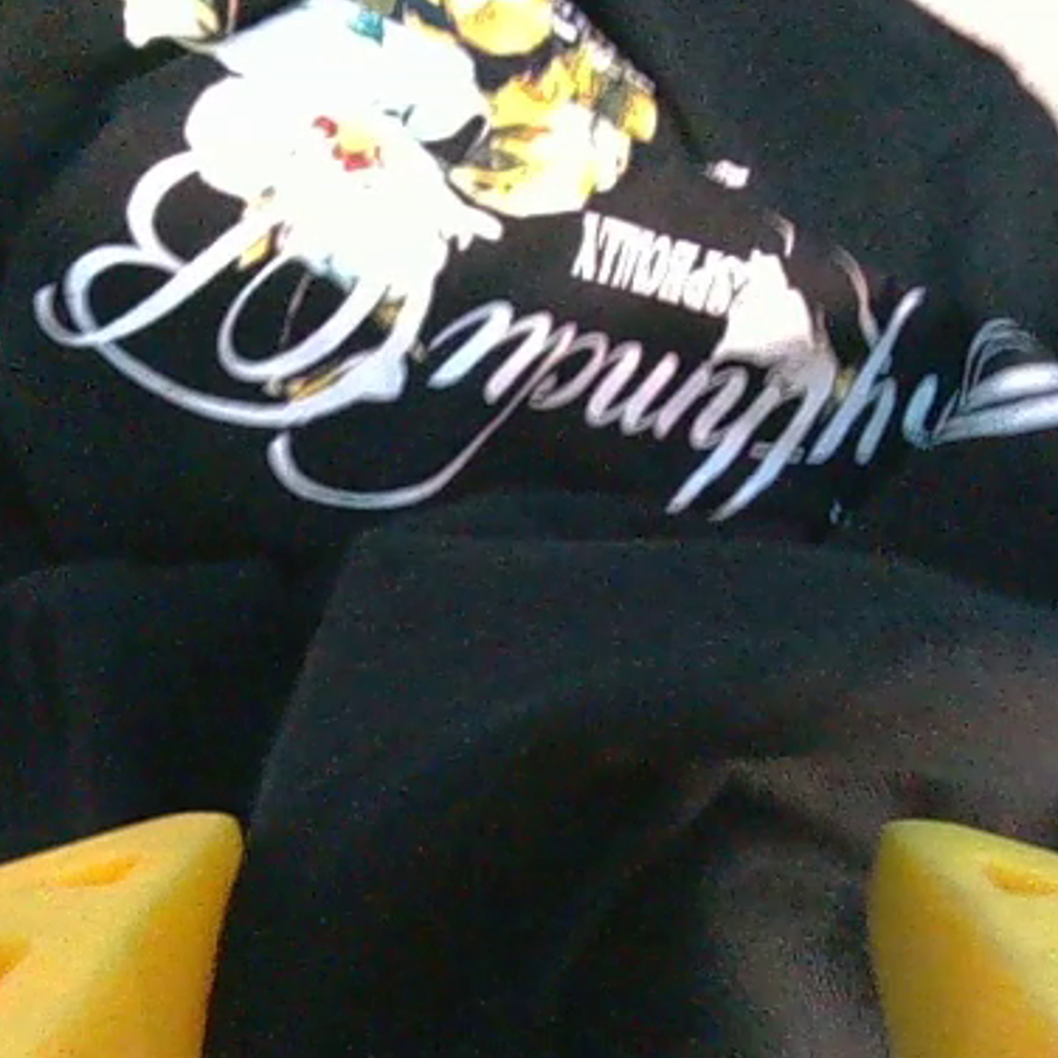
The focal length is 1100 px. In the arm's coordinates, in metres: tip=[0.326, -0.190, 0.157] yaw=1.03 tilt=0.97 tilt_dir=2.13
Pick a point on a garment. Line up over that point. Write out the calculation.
Garment: at (313, 516)
Going straight down, the gripper lands at: (143, 873)
Error right in the picture: about 0.011 m
Error up in the picture: about 0.061 m
Picture right, in the arm's axes = (cos(yaw), sin(yaw)) = (cos(1.03), sin(1.03)) = (0.515, 0.857)
Picture up, in the arm's axes = (-sin(yaw), cos(yaw)) = (-0.857, 0.515)
Move = error right * picture right + error up * picture up = 0.011 * (0.515, 0.857) + 0.061 * (-0.857, 0.515) = (-0.047, 0.041) m
Target = tip + move = (0.326, -0.190) + (-0.047, 0.041) = (0.279, -0.149) m
Length of the move = sqrt((-0.047)^2 + 0.041^2) = 0.062 m
Already lined up (within 0.02 m)? 0.062 >= 0.02, so no
